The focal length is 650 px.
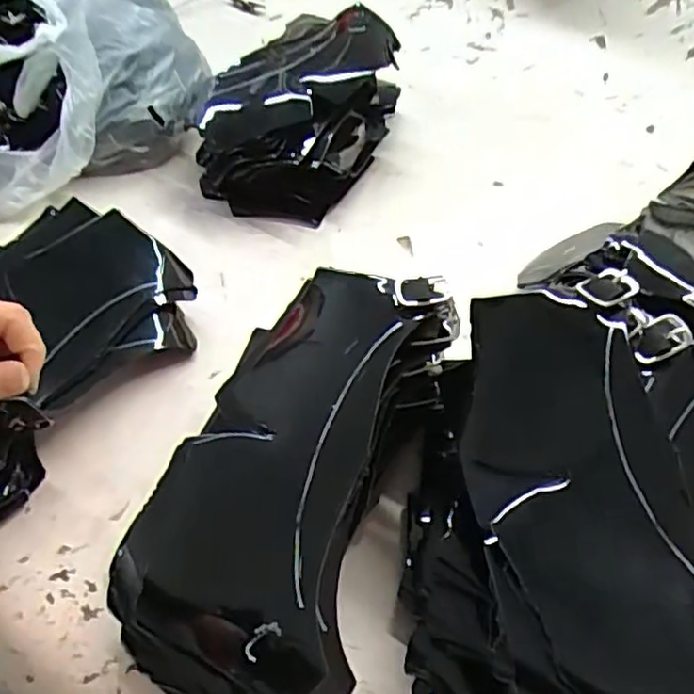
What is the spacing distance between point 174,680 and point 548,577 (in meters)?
0.15

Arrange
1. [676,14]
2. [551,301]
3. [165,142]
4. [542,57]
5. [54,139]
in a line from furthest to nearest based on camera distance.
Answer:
[542,57], [676,14], [165,142], [54,139], [551,301]

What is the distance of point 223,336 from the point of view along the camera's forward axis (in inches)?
18.41

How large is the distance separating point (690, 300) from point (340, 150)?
1.044ft

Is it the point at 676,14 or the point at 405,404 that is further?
the point at 676,14

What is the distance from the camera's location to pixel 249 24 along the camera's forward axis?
2.714ft

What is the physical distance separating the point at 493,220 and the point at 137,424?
1.138 feet

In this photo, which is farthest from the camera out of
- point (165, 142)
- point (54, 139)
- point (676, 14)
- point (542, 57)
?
point (542, 57)

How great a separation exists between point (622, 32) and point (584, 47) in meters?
0.04

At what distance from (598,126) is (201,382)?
450 mm

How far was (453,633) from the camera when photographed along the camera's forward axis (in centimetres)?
25.9

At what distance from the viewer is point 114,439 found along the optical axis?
36.7 centimetres

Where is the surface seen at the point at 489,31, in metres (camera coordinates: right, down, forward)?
(0.160, -0.356, 0.735)

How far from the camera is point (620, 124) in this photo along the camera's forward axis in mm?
613

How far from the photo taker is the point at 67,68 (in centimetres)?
49.3

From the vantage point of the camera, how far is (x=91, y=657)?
28.5 cm

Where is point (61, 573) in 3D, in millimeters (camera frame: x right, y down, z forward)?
(-135, 107, 309)

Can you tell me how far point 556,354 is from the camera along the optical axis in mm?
309

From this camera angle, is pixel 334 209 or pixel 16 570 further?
pixel 334 209

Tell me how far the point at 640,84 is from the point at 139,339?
1.729 ft

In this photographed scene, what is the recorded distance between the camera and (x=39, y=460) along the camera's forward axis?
0.35 m

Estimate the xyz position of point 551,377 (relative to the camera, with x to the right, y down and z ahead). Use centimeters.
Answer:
(9.9, 1.4, 31.6)

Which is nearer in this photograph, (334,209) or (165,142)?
(334,209)
